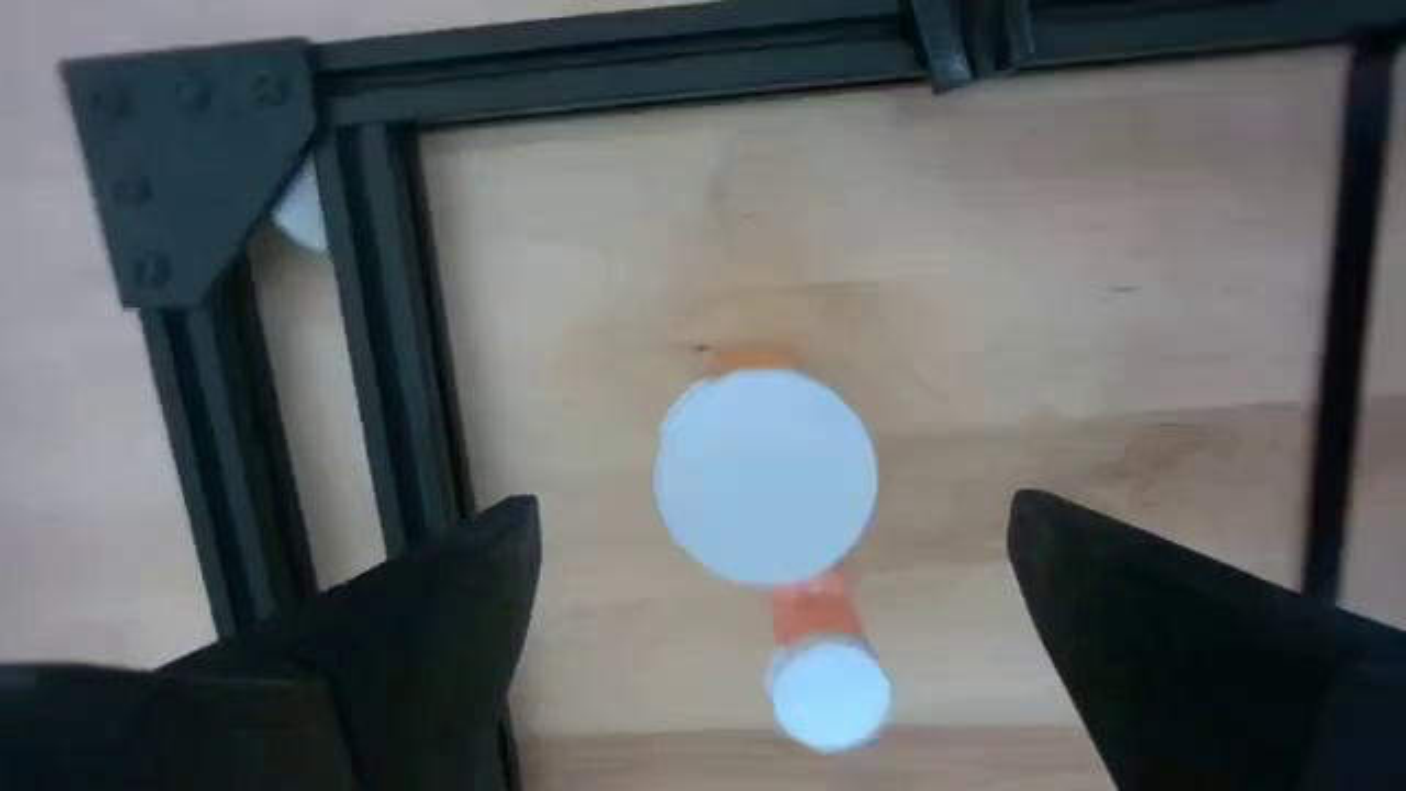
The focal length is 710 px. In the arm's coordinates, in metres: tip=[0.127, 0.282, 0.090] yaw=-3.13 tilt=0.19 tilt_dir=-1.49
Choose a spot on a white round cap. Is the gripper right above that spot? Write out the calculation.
White round cap: at (763, 464)
Going straight down, the gripper lands at: (764, 474)
Error right in the picture ~ 0.000 m
Error up in the picture ~ 0.002 m
Picture right, in the arm's axes = (cos(yaw), sin(yaw)) = (cos(-3.13), sin(-3.13)) = (-1.000, -0.012)
Picture up, in the arm's axes = (-sin(yaw), cos(yaw)) = (0.012, -1.000)
Move = error right * picture right + error up * picture up = 0.000 * (-1.000, -0.012) + 0.002 * (0.012, -1.000) = (0.000, -0.002) m
New position = tip + move = (0.127, 0.282) + (0.000, -0.002) = (0.127, 0.280) m
Distance to move = sqrt(0.000**2 + (-0.002)**2) = 0.002 m
Lined up (within 0.02 m)? 0.002 < 0.02, so yes
